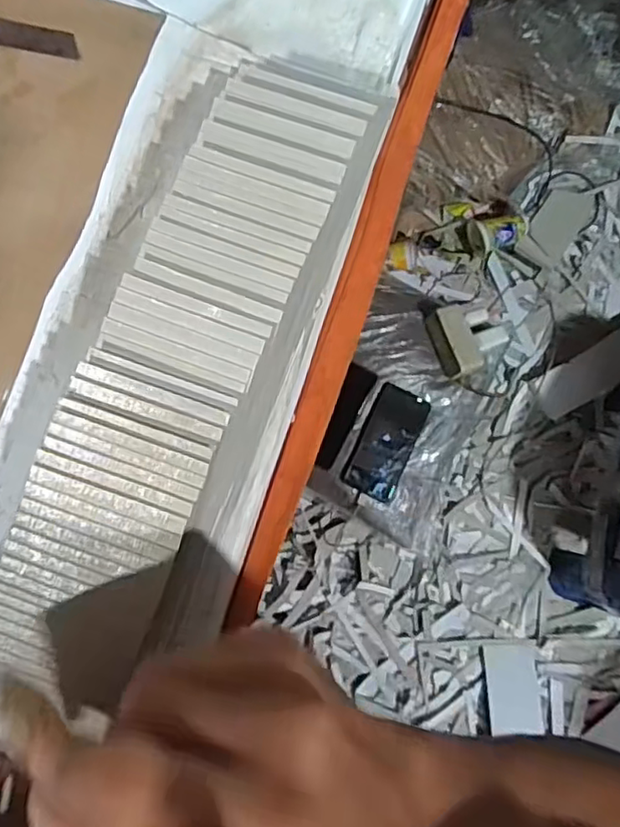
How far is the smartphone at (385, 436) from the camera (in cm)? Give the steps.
Edges: (409, 392), (362, 494)
True span across the view ≈ 16.9 cm
Span in pixels = sqrt((409 - 362)^2 + (494 - 392)^2) = 112 px
Focal length ≈ 630 px
Depth = focal length * true span / span in pixels = 630 * 16.9 / 112 = 95.1 cm
